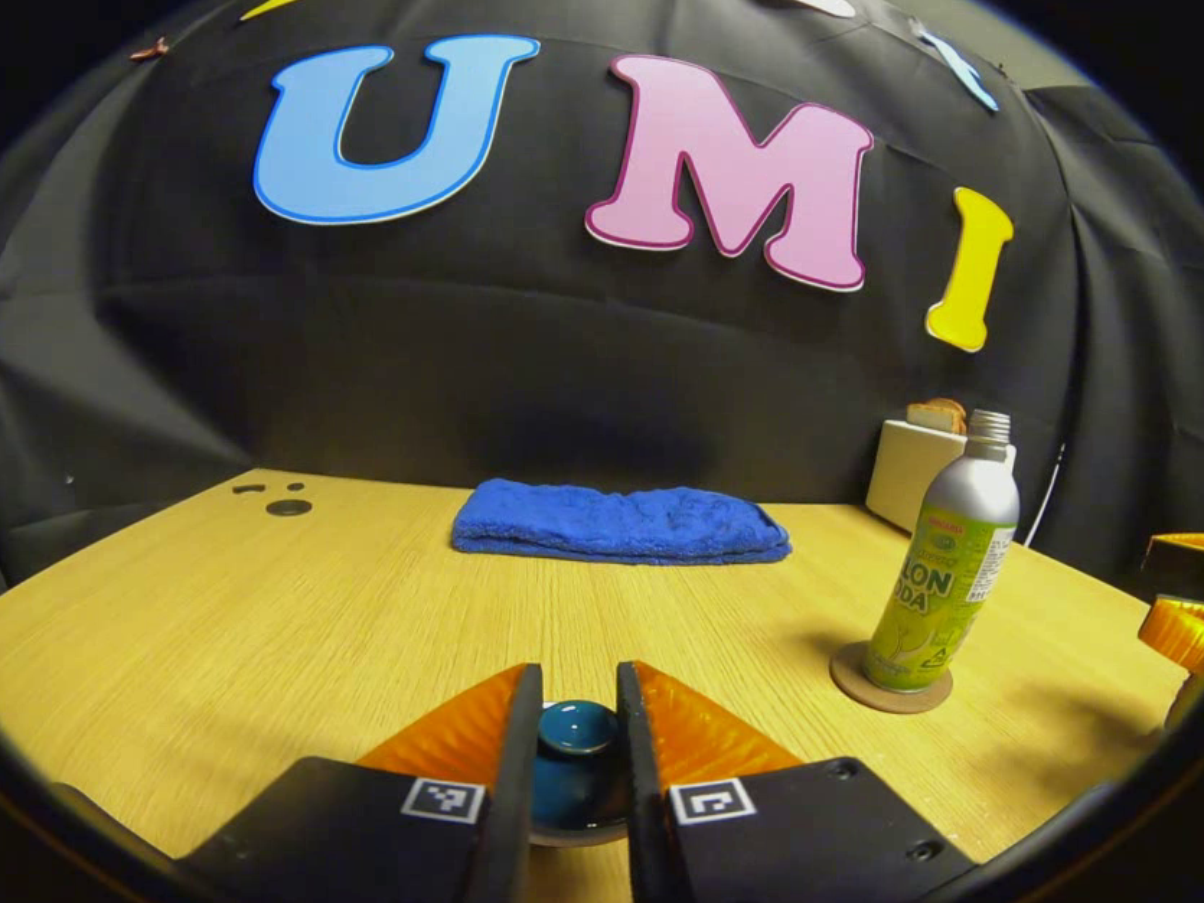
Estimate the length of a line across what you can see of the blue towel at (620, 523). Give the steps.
Actual size ≈ 30.0 cm
Endpoints: (456, 516), (785, 531)
Apparent size = √((785 - 456)² + (531 - 516)²) = 329 px
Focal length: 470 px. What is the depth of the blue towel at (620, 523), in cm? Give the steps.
Distance = focal length × actual size / apparent size = 470 × 30.0 / 329 = 42.9 cm
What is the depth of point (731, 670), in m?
0.236
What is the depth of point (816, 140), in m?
0.430
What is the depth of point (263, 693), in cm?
15.8
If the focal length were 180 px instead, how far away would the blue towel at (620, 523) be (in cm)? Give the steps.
Distance = focal length × actual size / apparent size = 180 × 30.0 / 329 = 16.4 cm
